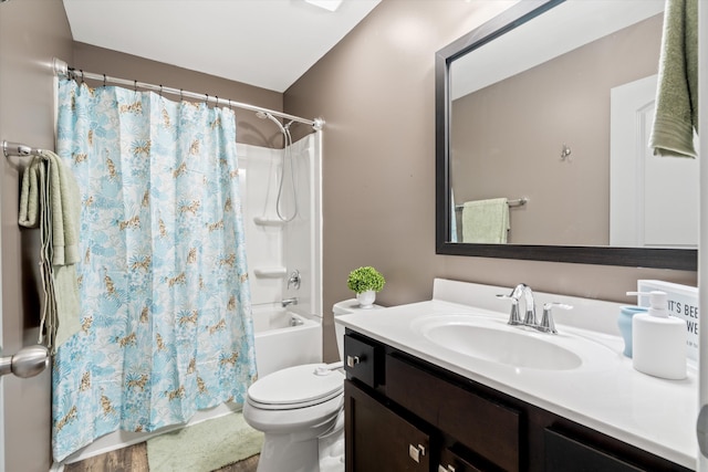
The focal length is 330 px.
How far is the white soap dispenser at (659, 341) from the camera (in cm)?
64.9
